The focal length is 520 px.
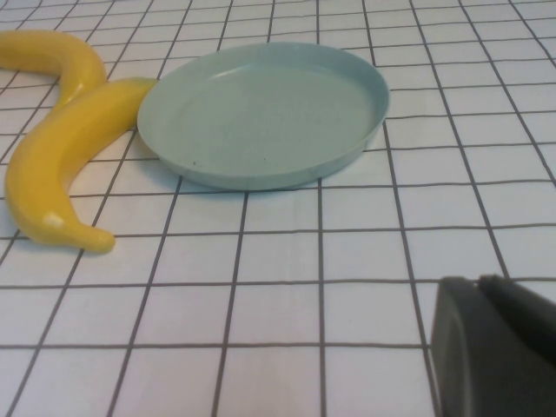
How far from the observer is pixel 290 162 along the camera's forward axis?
0.361 meters

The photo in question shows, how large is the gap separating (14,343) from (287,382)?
0.142 metres

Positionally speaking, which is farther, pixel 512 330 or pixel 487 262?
pixel 487 262

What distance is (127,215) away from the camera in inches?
13.28

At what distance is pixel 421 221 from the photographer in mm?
316

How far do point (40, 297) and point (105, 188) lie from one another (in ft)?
0.308

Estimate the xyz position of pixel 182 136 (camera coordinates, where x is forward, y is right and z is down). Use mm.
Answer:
(393, -67, -58)

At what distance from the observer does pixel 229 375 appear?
249 millimetres

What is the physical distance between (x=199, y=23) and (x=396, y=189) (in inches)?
12.91

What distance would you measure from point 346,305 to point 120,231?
0.485ft

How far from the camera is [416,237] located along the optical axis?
30.7 centimetres

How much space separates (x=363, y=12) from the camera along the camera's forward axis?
545mm

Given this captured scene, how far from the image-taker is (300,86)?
0.433m

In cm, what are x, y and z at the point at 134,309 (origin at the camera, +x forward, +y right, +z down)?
(28.1, -7.3, 5.1)

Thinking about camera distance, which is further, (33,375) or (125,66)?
(125,66)

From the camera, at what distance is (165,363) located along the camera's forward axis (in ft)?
0.839

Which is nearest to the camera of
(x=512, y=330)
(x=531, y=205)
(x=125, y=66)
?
(x=512, y=330)

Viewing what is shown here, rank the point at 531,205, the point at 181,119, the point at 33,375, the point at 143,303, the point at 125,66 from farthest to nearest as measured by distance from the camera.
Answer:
the point at 125,66 > the point at 181,119 > the point at 531,205 > the point at 143,303 > the point at 33,375

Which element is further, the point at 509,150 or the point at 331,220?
the point at 509,150

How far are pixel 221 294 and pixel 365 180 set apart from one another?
12.8 cm

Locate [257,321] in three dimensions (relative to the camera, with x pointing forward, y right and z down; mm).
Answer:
(270, -7, 56)

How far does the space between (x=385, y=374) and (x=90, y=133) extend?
255 millimetres

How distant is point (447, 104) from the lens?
16.04 inches
